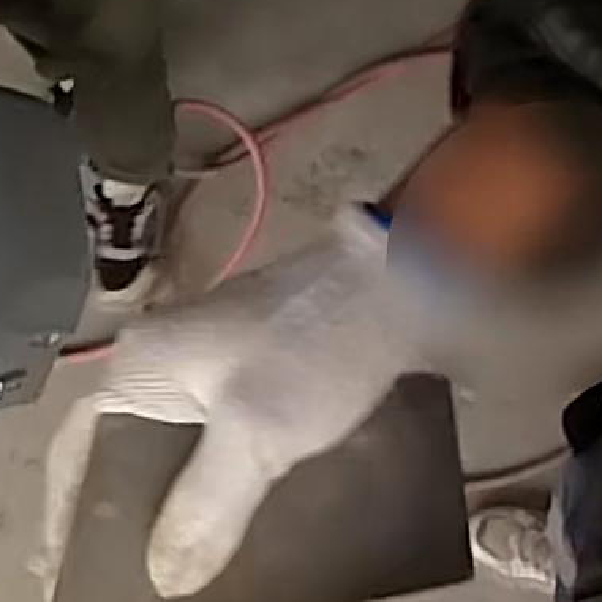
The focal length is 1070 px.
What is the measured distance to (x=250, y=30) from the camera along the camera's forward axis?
1711mm

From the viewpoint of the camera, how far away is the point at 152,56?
4.328 ft

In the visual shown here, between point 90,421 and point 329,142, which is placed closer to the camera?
point 90,421

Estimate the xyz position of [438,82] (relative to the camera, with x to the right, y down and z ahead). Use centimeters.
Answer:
(21.1, -33.5, 162.1)

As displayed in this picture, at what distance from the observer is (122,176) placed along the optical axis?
1.451 meters

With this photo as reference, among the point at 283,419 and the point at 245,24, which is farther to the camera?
the point at 245,24

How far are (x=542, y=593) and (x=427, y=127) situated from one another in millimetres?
698

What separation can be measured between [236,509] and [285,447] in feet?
0.080

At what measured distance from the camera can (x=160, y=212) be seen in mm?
1507

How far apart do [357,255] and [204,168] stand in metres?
1.306

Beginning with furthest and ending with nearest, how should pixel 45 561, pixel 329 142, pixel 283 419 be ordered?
pixel 329 142, pixel 45 561, pixel 283 419

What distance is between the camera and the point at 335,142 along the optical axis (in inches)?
62.98

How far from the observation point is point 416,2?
6.615ft

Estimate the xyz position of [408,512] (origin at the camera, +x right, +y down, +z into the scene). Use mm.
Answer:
(37, 72, 367)

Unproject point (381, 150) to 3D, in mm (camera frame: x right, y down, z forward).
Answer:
(121, -226, 1597)

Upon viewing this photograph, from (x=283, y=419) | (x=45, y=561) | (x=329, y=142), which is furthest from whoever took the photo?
(x=329, y=142)

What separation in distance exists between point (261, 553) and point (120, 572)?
4.6cm

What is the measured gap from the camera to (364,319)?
1.077ft

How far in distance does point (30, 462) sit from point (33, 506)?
0.196 ft

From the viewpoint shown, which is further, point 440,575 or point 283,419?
point 440,575

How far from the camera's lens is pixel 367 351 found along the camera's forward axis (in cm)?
32.7

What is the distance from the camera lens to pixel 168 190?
150.7 centimetres

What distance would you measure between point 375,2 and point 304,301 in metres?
1.766
